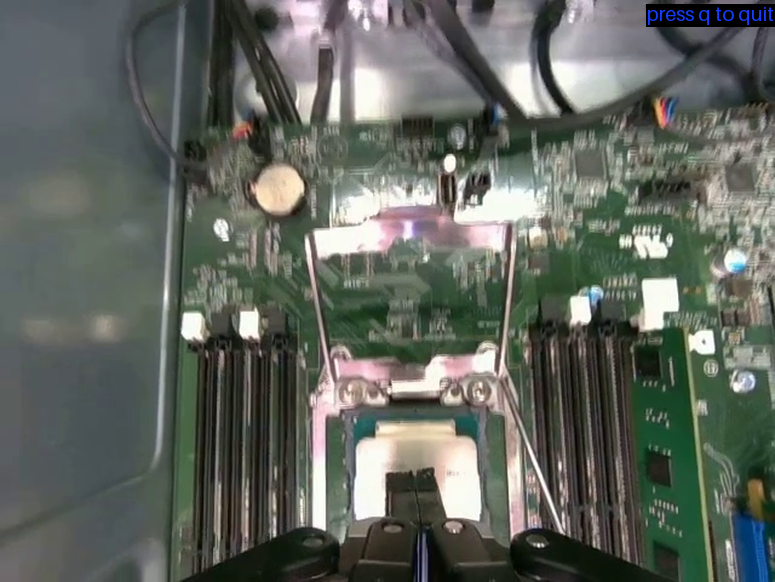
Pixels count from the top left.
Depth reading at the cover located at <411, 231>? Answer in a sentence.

From where the picture was taken, the cover located at <411, 231> is about 7.1 in away.

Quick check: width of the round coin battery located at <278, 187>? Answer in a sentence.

The round coin battery located at <278, 187> is roughly 0.9 in across.

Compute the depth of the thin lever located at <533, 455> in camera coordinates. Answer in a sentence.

The thin lever located at <533, 455> appears at a camera distance of 6.8 in.

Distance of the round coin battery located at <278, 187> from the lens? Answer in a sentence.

The round coin battery located at <278, 187> appears at a camera distance of 7.4 in.

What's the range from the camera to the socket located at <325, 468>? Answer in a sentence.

In camera coordinates, the socket located at <325, 468> has a depth of 6.9 in.

